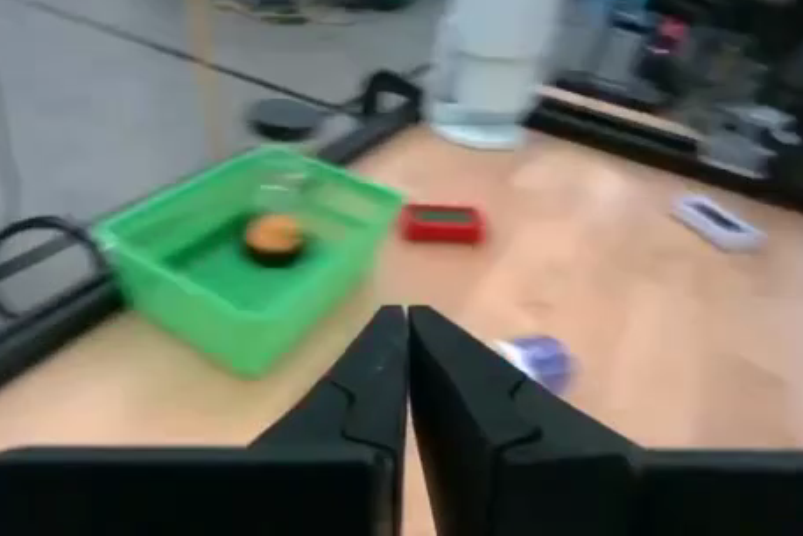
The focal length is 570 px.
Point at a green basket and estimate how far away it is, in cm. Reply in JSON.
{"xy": [257, 325], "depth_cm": 25.9}
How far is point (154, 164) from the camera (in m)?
2.119
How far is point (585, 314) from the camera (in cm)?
37.5
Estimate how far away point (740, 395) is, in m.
0.329
